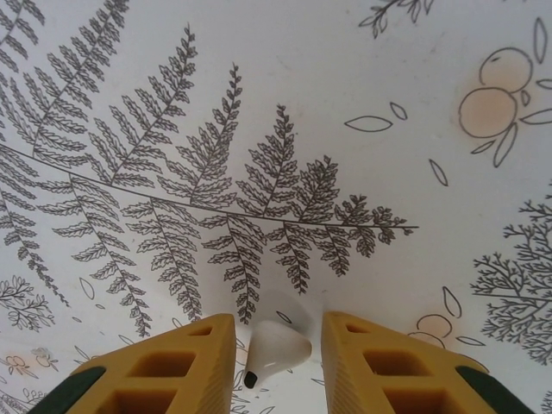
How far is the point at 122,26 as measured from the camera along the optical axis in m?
0.075

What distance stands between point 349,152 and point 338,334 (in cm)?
4.1

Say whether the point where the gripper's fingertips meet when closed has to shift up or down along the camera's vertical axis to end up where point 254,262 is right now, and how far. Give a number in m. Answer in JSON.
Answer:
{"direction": "up", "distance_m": 0.019}

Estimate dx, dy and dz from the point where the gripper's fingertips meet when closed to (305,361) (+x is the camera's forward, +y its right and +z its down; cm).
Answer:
(0.6, 0.8, 1.2)

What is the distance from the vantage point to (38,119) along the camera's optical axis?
89 mm

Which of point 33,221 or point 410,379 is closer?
point 410,379

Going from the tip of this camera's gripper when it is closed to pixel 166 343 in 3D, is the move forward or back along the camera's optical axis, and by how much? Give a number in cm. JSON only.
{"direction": "back", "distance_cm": 2.0}

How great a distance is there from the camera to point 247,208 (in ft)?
0.278

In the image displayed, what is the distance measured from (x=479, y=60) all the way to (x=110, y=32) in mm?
77

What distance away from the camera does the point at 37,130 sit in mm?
90

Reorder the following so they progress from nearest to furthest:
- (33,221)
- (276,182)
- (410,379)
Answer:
(410,379) → (276,182) → (33,221)

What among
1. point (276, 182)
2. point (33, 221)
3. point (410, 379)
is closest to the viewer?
point (410, 379)

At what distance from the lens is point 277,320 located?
9.6 centimetres

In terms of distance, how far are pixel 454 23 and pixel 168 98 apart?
6.1 cm

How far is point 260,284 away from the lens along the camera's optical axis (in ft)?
0.305

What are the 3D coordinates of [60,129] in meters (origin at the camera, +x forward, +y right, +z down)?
(0.089, -0.057, -0.020)

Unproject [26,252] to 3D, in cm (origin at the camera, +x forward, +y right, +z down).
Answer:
(10.9, -8.1, 1.5)

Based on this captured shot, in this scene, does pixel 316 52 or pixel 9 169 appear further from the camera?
pixel 9 169

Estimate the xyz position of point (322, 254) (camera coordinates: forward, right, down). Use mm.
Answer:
(85, 11, 12)

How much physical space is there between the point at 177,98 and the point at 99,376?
5.9cm

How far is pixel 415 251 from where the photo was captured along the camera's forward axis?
3.12 inches

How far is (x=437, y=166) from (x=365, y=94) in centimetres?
2.2

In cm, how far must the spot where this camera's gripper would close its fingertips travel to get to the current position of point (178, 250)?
3.5

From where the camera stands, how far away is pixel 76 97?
3.31 inches

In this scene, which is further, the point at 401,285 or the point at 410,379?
the point at 401,285

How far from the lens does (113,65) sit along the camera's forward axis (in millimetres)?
79

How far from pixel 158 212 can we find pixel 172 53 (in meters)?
0.040
